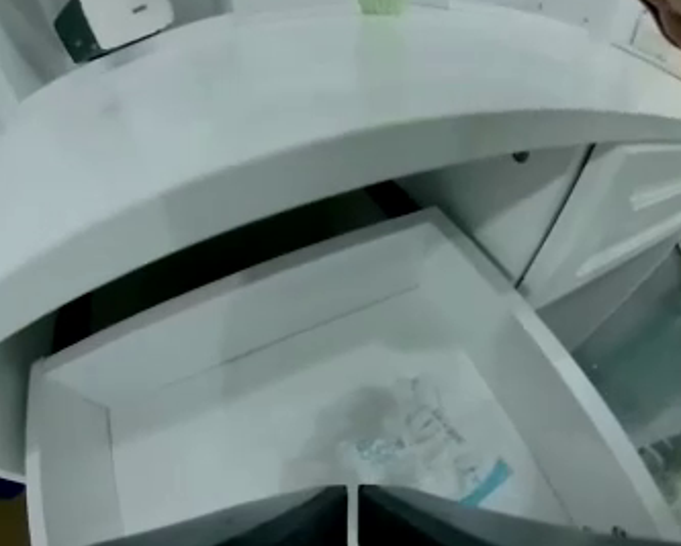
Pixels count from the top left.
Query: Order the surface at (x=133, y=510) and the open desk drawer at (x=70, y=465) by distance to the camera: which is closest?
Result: the open desk drawer at (x=70, y=465)
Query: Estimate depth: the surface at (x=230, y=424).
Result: 21.6 cm
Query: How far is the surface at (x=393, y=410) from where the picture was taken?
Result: 22.1 cm
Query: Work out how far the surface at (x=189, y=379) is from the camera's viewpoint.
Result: 23.8 cm
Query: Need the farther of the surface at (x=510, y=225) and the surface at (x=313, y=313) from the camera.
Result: the surface at (x=313, y=313)
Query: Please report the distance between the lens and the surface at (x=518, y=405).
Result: 19.8 cm
